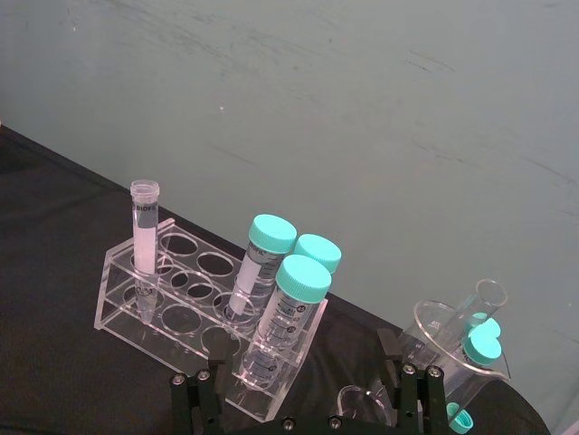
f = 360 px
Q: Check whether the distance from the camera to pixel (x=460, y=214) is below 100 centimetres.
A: yes
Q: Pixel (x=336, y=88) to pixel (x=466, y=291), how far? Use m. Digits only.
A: 0.493
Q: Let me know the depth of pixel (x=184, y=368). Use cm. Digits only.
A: 28.6
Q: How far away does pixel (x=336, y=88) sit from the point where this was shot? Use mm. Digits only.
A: 677
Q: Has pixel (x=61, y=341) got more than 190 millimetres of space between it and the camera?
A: yes
